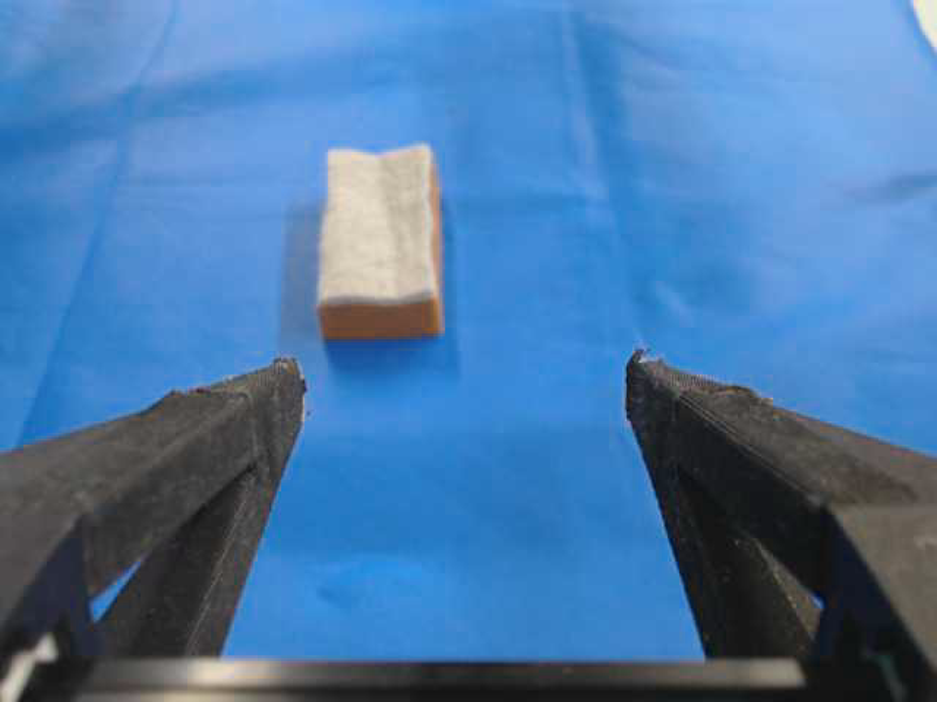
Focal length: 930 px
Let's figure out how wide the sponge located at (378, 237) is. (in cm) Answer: 5.7
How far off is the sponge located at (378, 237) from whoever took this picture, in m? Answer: 0.443
